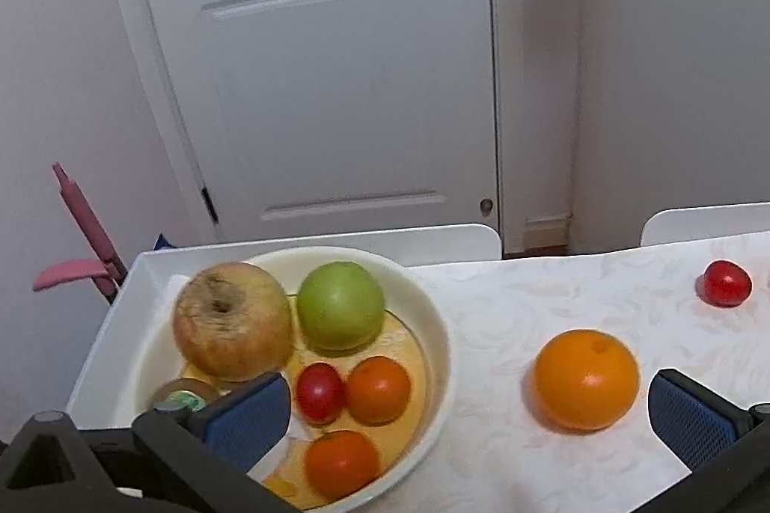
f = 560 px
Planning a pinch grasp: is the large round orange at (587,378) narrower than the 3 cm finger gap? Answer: No
